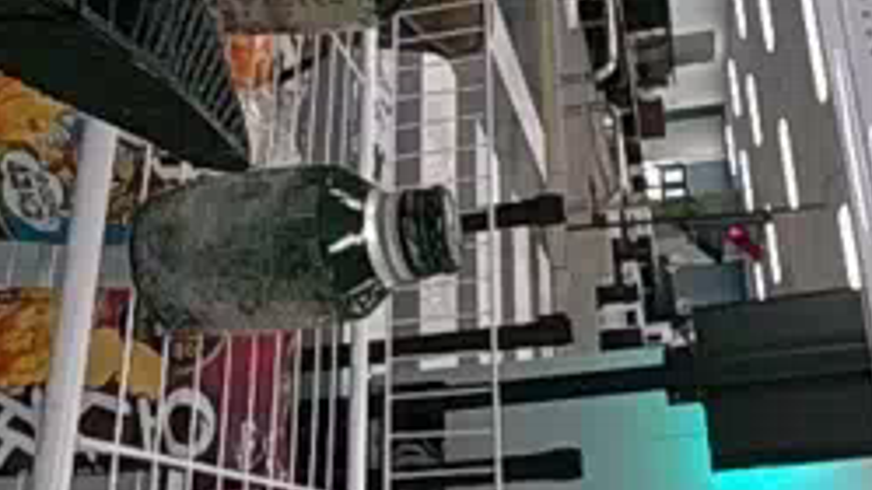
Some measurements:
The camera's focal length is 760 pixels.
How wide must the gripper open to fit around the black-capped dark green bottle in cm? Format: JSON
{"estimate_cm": 6.6}
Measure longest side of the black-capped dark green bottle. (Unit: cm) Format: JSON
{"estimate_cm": 13.5}
